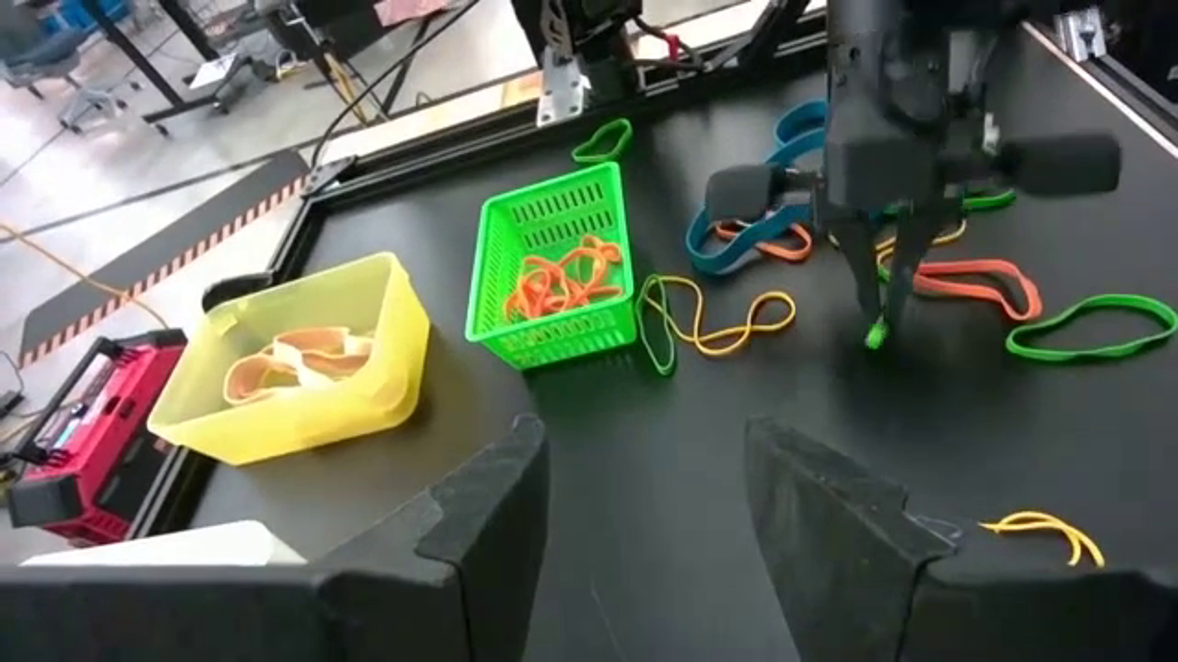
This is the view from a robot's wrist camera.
Edge to edge, the yellow basket at (358,295) spans 20.4 centimeters.
Going straight from the yellow basket at (358,295) to the green basket at (538,221) covers 15.8 centimeters.
The range from the camera to the green basket at (538,221) is 48.6 centimeters.
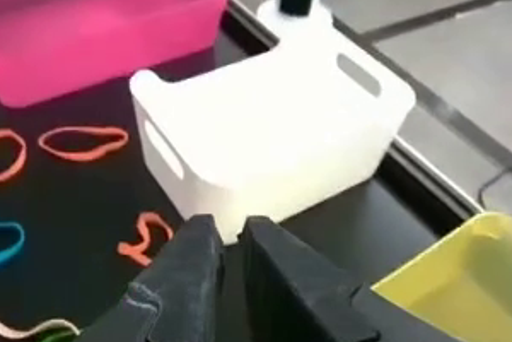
Edge to edge, the white basket at (268,132) spans 20.5 centimeters.
Going straight from the white basket at (268,132) to the magenta basket at (82,9) covers 28.8 centimeters.
The range from the camera to the yellow basket at (492,288) is 37.9 centimeters.
